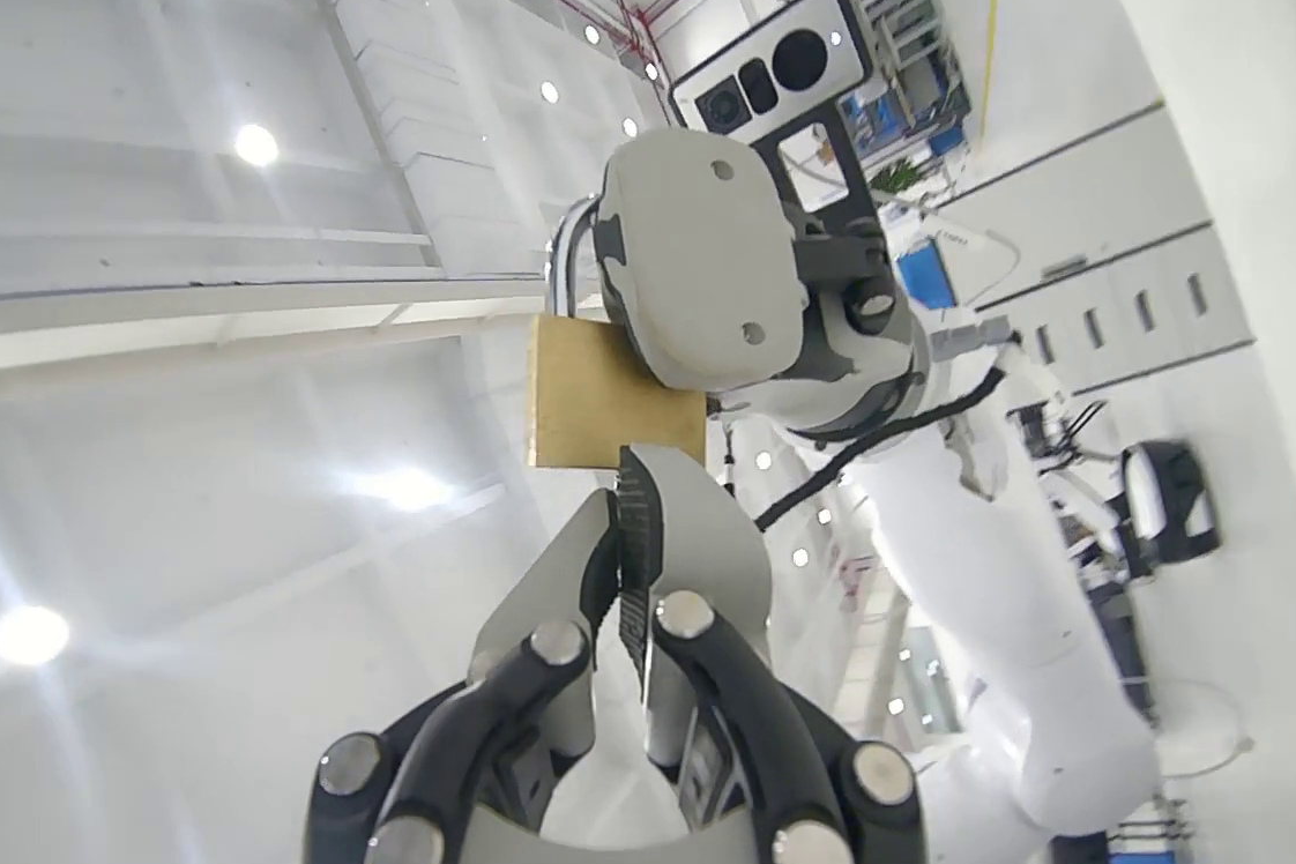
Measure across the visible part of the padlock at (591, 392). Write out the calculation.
Actual size ≈ 4.0 cm
Edge pixels: (528, 391), (703, 394)
Size in the image = √((703 − 528)² + (394 − 391)²) = 175 px
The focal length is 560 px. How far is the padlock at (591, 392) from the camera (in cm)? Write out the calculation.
Distance = focal length × actual size / size in the image = 560 × 4.0 / 175 = 12.8 cm
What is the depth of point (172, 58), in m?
2.886
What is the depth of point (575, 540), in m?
0.112
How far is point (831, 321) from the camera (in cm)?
14.6
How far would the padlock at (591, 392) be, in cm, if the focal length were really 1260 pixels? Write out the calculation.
Distance = focal length × actual size / size in the image = 1260 × 4.0 / 175 = 28.8 cm
